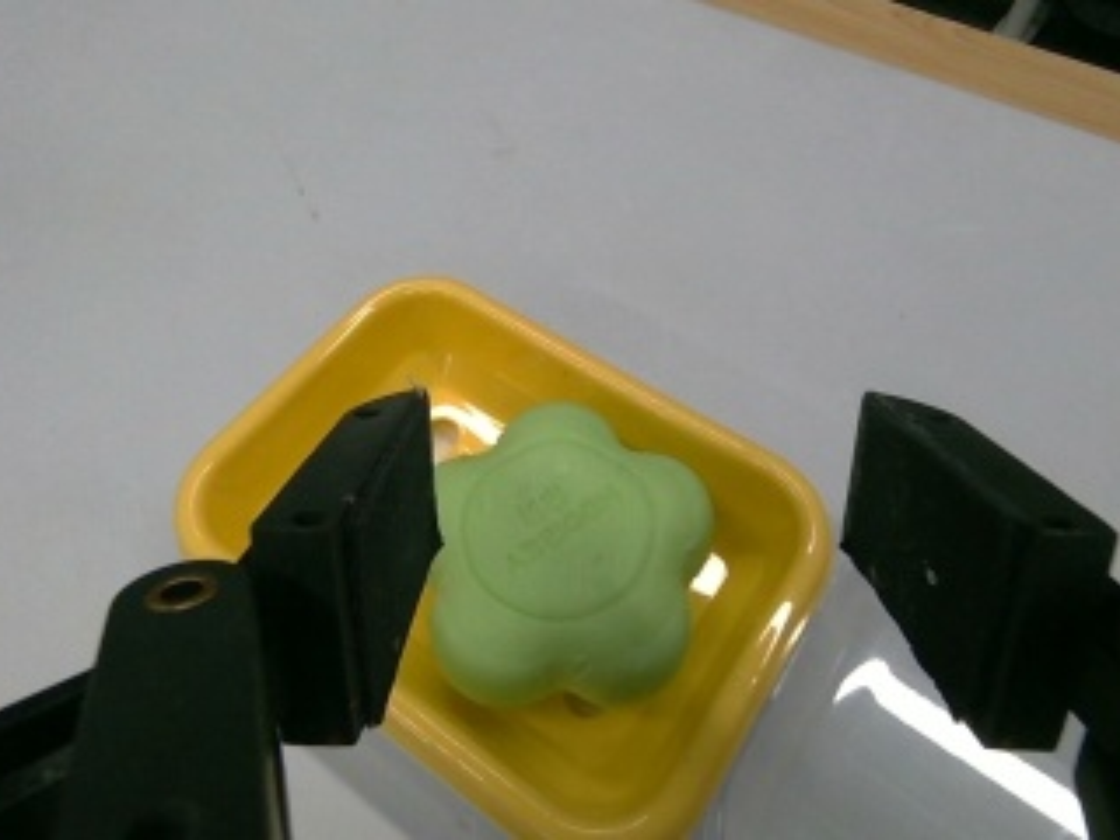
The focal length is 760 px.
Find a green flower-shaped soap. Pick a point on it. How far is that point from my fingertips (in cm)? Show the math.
Where the fingertips would meet: at (636, 464), depth: about 11.2 cm
Green flower-shaped soap: at (572, 554), depth: about 14.6 cm
Ahead = object depth - fingertip depth = 14.6 - 11.2 = 3.4 cm
Right of the fingertips: about -1.0 cm
Down from the fingertips: about 1.9 cm
Distance = sqrt(ahead^2 + right^2 + down^2) = sqrt(3.4^2 + (-1.0)^2 + 1.9^2) = 4.0 cm
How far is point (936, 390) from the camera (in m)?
0.220
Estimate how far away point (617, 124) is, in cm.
28.4
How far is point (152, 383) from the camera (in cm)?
22.6
